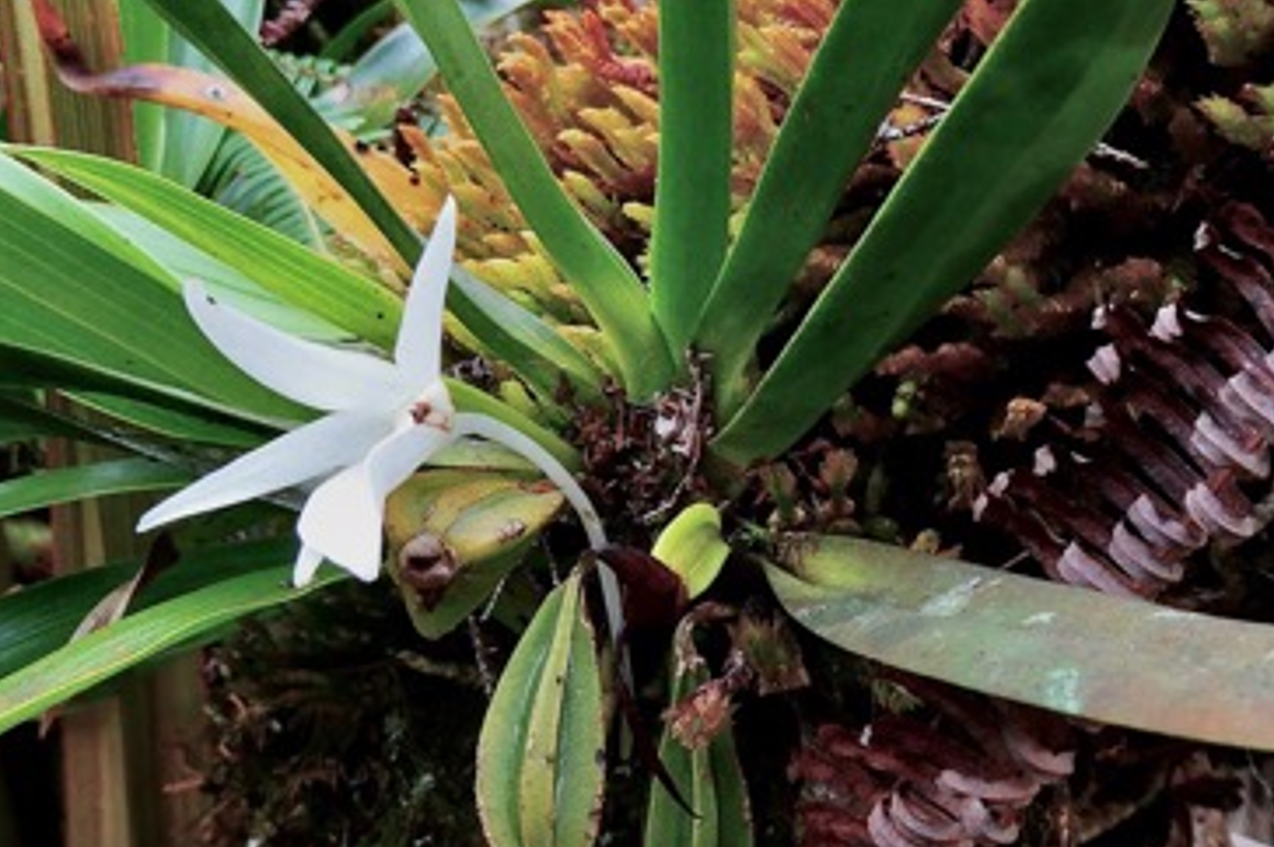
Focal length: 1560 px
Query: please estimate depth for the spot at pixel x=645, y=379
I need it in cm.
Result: 18
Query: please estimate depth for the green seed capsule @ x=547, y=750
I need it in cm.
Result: 16
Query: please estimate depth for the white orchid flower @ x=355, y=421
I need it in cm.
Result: 14
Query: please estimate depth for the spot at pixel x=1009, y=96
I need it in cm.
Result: 13
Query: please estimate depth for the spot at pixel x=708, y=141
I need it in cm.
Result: 16
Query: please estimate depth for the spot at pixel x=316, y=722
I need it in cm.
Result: 24
